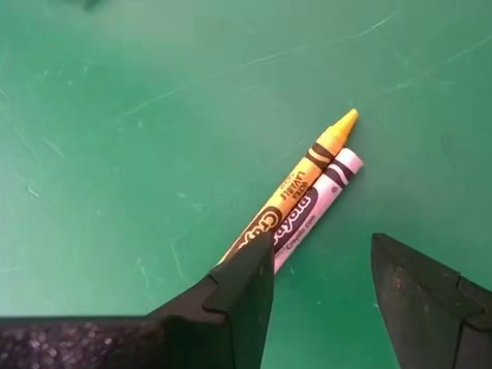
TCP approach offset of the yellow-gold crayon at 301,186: 0.01 meters
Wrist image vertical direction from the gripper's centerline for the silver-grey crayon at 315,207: up
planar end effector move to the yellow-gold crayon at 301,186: left 0.01 meters, up 0.02 meters
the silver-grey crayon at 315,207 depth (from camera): 0.11 meters
